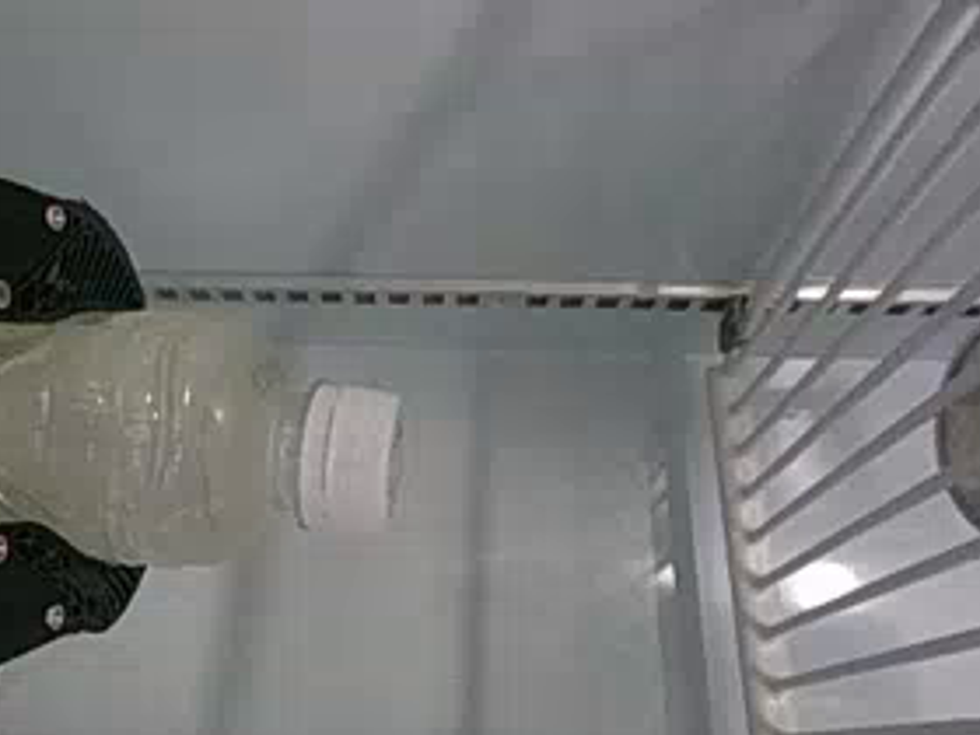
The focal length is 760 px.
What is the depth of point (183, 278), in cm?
31.2
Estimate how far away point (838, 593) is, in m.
0.292
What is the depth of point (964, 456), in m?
0.164
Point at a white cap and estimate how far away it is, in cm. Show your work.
Position in the image: (351, 460)
Opposite edges: (302, 454), (393, 462)
Size in pixels = √((393 − 302)² + (462 − 454)²) = 91 px
Real size ≈ 1.7 cm
Depth = focal length × real size ÷ size in pixels = 760 × 1.7 ÷ 91 = 14.2 cm
